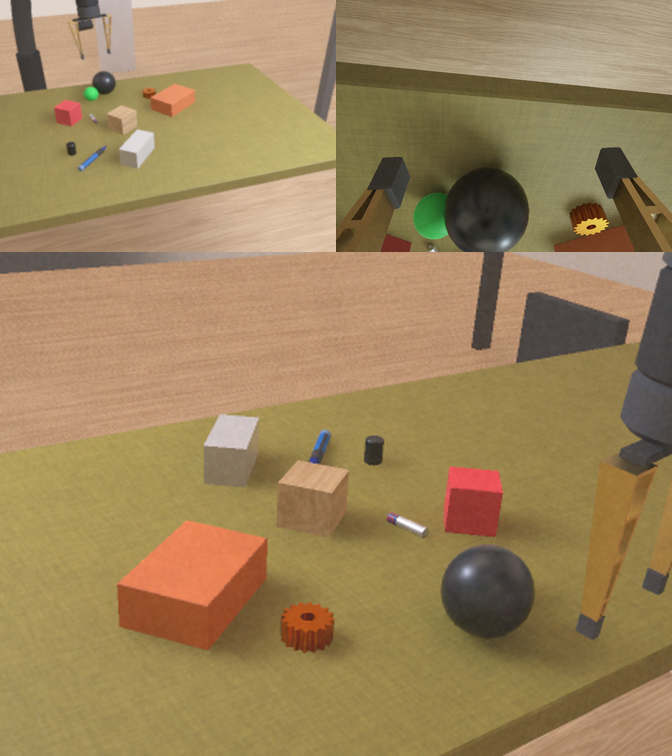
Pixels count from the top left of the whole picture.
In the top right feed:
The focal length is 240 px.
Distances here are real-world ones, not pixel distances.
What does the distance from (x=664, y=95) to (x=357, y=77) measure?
256mm

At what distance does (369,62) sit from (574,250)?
98.3 cm

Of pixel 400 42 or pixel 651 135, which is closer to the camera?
pixel 651 135

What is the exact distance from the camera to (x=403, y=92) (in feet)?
0.568

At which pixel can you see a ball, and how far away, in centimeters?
(486,211), 17.7 centimeters

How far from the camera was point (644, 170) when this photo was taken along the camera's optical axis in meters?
0.252

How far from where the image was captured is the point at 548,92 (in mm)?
196

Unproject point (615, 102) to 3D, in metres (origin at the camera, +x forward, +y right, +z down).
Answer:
(0.200, 0.092, -0.020)

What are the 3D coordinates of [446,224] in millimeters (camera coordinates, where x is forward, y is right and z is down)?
(191, -45, 77)

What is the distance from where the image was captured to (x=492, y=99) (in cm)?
18.2

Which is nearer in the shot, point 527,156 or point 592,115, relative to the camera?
point 592,115

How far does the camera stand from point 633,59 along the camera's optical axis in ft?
3.392

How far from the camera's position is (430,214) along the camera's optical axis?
21.9cm

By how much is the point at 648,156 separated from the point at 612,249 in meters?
0.148

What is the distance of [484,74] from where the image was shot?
1.030 metres

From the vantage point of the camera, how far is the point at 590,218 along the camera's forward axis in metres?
0.272

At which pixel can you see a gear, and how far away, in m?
(588, 219), 0.270 m

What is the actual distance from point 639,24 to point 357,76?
1052 millimetres
